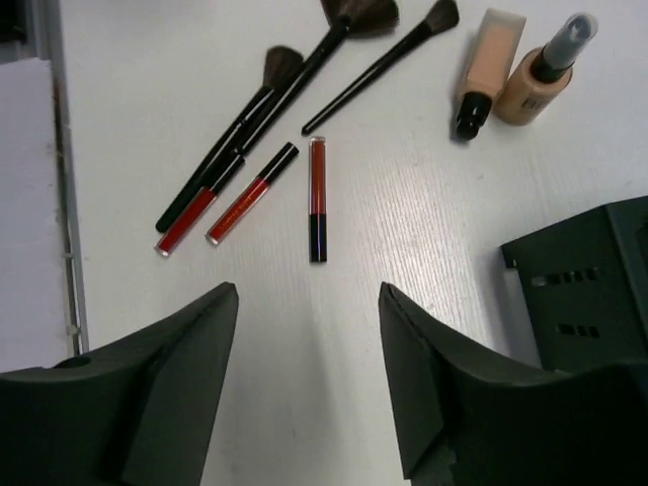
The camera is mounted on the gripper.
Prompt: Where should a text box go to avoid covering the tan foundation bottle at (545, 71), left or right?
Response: left

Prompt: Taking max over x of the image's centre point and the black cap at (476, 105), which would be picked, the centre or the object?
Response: the object

